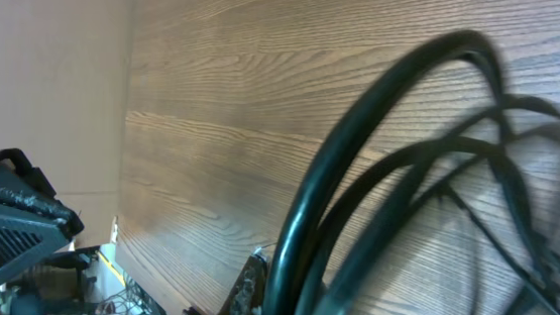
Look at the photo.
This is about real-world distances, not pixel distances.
Operator: How far is pixel (x=175, y=90) to pixel (x=360, y=34)?
Robot: Roughly 45.7 centimetres.
Operator: Give me the range from the camera to pixel (x=389, y=22).
Robot: It's roughly 37.5 centimetres from the lens.
Operator: Is it pixel (x=101, y=270) or pixel (x=175, y=90) that's farther from the camera?
Robot: pixel (x=101, y=270)
Operator: Check which of pixel (x=72, y=59) and pixel (x=360, y=34) is farther from the camera.
Robot: Pixel (x=72, y=59), by depth.
